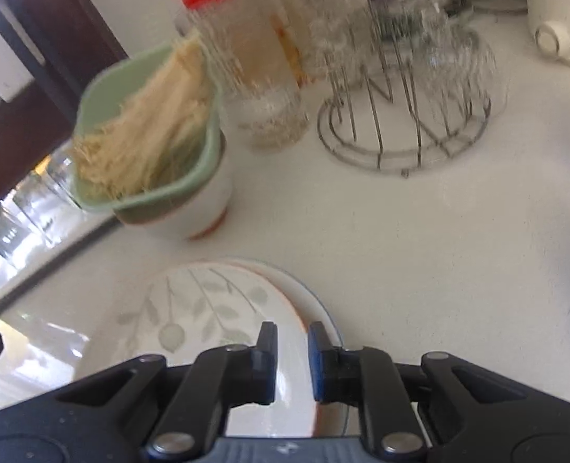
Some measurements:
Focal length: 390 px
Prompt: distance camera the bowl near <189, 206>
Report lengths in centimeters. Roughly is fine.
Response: 29 centimeters.

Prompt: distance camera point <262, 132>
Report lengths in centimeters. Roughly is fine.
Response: 37 centimeters.

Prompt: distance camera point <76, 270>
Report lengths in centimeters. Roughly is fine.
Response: 40 centimeters.

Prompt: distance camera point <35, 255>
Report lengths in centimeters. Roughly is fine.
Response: 44 centimeters.

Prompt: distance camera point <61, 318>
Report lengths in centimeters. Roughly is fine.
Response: 36 centimeters.

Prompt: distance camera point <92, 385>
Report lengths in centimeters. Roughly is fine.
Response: 7 centimeters.

